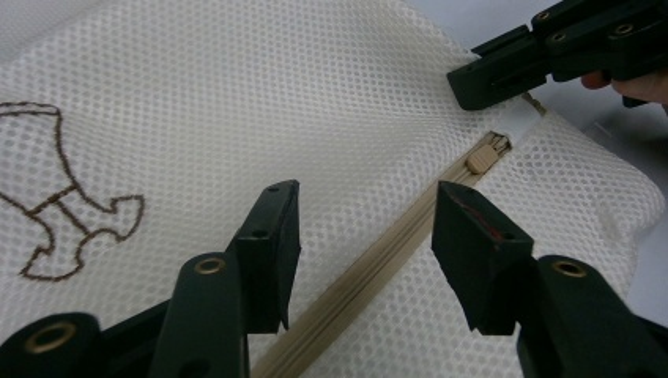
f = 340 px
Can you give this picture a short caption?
Grippers over a zipped mesh bag
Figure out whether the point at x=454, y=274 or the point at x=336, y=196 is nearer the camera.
The point at x=454, y=274.
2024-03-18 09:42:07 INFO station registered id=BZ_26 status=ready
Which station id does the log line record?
BZ_26
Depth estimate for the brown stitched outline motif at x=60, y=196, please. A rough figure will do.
About 148 millimeters.
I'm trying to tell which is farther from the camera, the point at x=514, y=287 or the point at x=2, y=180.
The point at x=2, y=180.
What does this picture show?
Dark gripper fingers are held over a white mesh bag with a beige zipper and a brown stitched outline, while another dark gripper reaches in at the upper right.
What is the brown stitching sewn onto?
The white mesh fabric
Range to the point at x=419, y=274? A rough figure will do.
About 135 millimeters.
